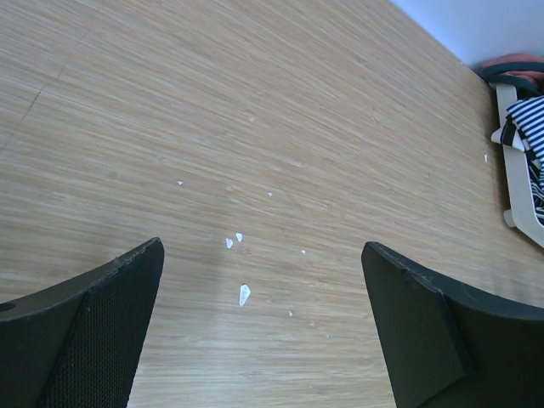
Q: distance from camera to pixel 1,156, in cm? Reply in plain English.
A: In camera coordinates, pixel 1,156 has a depth of 19.2 centimeters.
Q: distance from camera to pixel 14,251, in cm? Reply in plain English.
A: In camera coordinates, pixel 14,251 has a depth of 18.5 centimeters.
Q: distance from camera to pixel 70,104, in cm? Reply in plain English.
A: In camera coordinates, pixel 70,104 has a depth of 22.1 centimeters.
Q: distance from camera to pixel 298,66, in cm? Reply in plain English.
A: In camera coordinates, pixel 298,66 has a depth of 36.0 centimeters.
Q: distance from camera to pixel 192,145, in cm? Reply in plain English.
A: In camera coordinates, pixel 192,145 has a depth of 26.4 centimeters.
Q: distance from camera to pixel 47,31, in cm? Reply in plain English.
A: In camera coordinates, pixel 47,31 has a depth of 22.5 centimeters.
